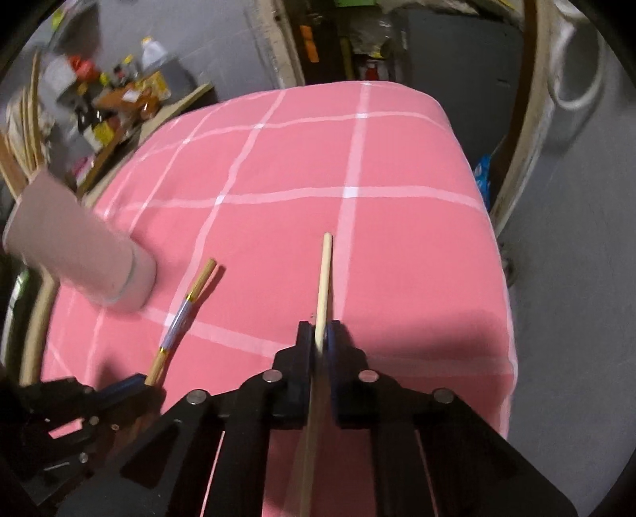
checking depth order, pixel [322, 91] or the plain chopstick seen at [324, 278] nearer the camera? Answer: That would be the plain chopstick seen at [324, 278].
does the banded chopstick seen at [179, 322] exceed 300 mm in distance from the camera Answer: No.
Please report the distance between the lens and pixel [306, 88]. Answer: The camera is 261 mm from pixel [306, 88].
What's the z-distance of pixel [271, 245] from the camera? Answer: Maybe 154 mm.
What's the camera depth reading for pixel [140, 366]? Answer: Around 132 mm.
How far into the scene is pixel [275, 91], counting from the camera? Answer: Somewhere near 276 mm.
